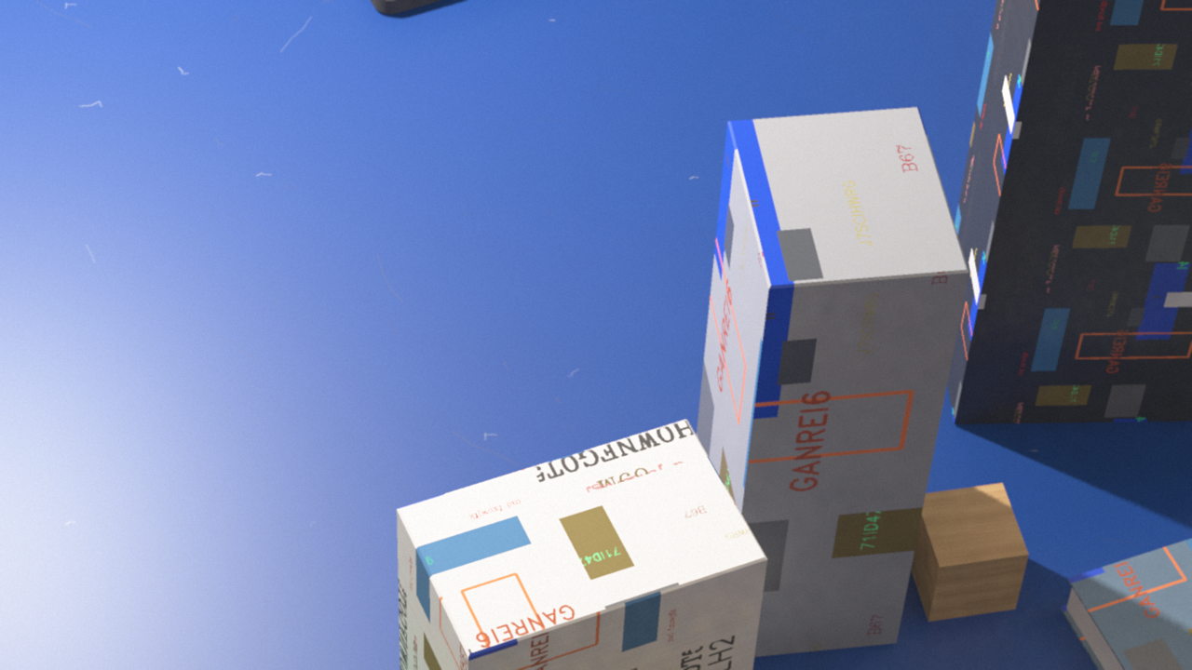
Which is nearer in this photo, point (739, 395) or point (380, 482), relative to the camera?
point (739, 395)

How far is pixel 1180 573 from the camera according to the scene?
1130mm

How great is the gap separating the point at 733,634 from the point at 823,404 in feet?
0.293

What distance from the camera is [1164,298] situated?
3.763 feet

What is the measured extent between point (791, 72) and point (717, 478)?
0.403 metres

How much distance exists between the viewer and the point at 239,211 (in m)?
1.264

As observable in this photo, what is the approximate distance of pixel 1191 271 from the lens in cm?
113.6

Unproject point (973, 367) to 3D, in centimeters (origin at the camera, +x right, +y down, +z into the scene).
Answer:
(15.0, 1.3, 117.3)

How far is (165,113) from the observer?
1.302 metres

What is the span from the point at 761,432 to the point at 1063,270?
0.584 feet

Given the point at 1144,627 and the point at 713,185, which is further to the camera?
the point at 713,185

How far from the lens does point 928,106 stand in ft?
4.341

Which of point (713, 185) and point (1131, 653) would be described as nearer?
point (1131, 653)

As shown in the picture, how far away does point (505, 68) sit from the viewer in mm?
1329

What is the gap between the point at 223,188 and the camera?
1.273 m

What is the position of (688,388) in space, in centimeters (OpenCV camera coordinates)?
(3.8, 2.2, 120.8)

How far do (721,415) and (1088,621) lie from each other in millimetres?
170
